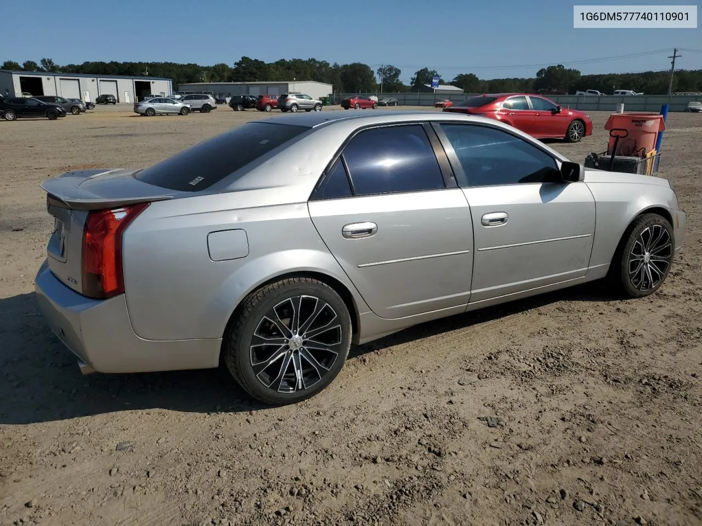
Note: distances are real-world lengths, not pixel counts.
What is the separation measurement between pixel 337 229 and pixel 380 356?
3.67 ft

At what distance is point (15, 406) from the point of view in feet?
10.6

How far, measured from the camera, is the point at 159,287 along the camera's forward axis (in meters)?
2.82

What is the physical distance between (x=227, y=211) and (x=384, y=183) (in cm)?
101

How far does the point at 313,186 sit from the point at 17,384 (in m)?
2.15

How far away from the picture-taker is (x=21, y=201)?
8.75 m

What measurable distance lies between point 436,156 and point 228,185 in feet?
4.61

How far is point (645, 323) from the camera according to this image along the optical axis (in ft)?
14.4

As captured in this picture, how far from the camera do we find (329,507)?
247cm

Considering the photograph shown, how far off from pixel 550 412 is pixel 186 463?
1.95 meters

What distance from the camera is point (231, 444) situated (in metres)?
2.92

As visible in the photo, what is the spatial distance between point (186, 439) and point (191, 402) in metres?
0.39

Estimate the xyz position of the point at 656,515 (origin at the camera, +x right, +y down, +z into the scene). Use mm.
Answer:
(1290, 1068, 2406)

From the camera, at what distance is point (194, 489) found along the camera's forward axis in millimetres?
2592

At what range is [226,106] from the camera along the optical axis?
2842 inches

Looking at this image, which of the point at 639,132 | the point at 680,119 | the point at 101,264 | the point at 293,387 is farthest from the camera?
the point at 680,119

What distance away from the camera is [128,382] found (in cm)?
353

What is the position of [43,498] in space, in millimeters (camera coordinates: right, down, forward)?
(-1356, 1041, 2516)

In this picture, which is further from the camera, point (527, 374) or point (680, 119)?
point (680, 119)

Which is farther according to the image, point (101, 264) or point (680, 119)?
point (680, 119)

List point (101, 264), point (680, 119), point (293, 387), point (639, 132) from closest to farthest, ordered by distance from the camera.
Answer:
1. point (101, 264)
2. point (293, 387)
3. point (639, 132)
4. point (680, 119)

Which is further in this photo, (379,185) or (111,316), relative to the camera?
(379,185)

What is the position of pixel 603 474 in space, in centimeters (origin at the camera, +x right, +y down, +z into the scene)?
(118, 99, 266)
